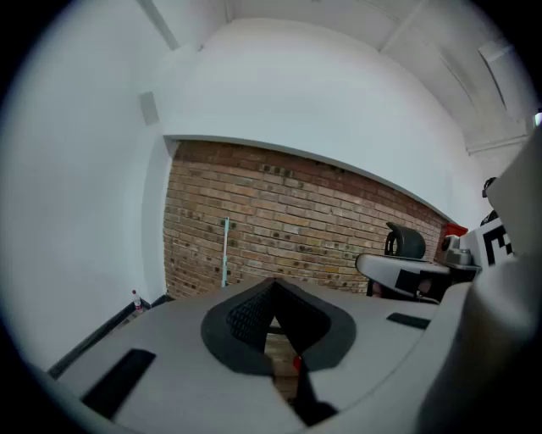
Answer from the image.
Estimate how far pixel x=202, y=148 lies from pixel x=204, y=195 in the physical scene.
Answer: 33.4 cm
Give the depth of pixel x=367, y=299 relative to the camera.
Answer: 6.1 cm
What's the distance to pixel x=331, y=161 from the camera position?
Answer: 67.8 cm
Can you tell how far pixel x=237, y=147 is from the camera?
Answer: 77.4 cm
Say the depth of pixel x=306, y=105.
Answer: 59.9 cm
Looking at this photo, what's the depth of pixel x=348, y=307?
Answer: 5.6 cm
